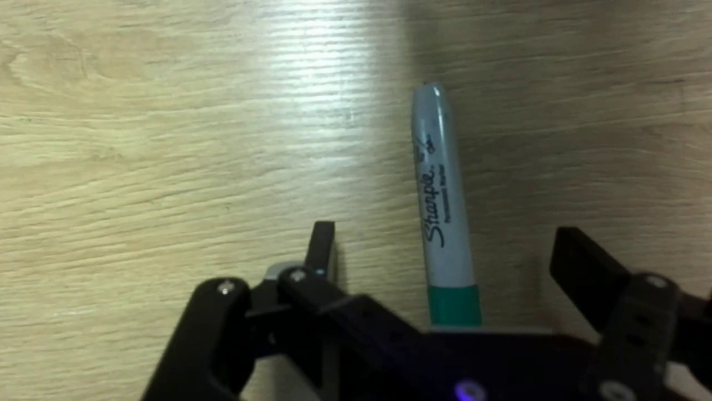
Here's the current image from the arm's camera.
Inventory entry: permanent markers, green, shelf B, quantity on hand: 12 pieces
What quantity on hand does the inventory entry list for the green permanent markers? The entry lists 12 pieces on hand.
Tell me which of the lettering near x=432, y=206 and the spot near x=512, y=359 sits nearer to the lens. The spot near x=512, y=359.
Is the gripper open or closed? It is open.
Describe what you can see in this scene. A grey Sharpie permanent marker with a green band lies on a light wood-grain surface. The black fingers of a gripper reach in from the bottom of the view, on either side of the marker. A bright patch of light reflects off the surface near the top.
